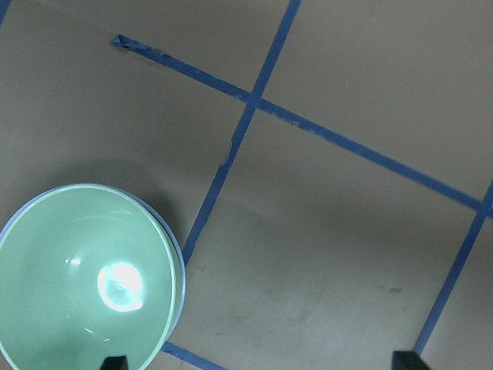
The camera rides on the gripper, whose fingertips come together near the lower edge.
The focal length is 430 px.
distance, fingertips to the green bowl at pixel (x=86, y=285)	268 mm
